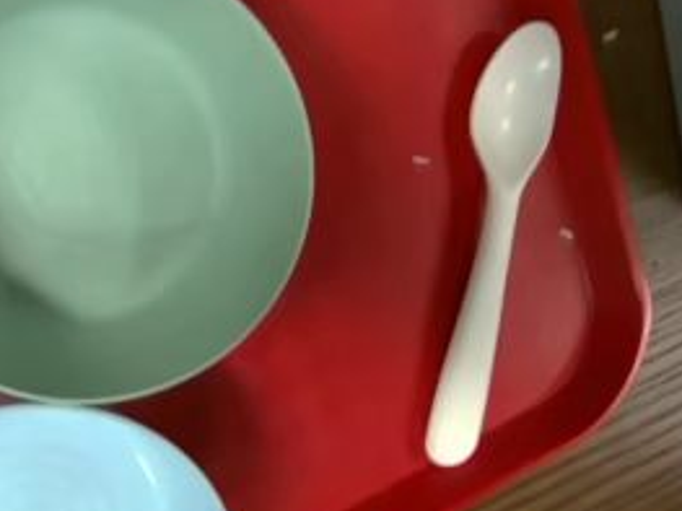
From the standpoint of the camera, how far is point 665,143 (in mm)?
334

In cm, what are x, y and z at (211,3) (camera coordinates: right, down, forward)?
(-3.6, -6.9, 23.0)

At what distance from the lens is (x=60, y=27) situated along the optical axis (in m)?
0.241

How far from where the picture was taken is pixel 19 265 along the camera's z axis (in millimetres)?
249

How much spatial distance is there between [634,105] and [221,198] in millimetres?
163

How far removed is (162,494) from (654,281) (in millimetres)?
207

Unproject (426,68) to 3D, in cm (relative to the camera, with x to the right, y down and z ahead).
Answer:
(2.8, -6.3, 29.0)

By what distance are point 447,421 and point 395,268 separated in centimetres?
5.9

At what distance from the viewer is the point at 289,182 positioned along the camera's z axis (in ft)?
0.788

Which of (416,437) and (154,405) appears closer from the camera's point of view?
(154,405)

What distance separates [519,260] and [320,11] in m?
0.117

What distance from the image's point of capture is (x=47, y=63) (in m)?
0.242

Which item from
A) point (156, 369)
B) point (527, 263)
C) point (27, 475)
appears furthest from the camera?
point (527, 263)

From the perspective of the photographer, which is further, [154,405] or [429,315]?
[429,315]

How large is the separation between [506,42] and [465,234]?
0.067m

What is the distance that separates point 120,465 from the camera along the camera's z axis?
272mm

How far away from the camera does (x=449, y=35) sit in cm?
29.1

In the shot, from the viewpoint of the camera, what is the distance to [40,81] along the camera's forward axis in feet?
0.795

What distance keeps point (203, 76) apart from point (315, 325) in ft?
0.305

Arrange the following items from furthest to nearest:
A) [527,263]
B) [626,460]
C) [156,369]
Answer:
[626,460], [527,263], [156,369]

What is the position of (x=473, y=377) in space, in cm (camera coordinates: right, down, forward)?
(4.6, 4.4, 30.8)

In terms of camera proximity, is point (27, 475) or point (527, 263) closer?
point (27, 475)

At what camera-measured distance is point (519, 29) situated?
0.288 m
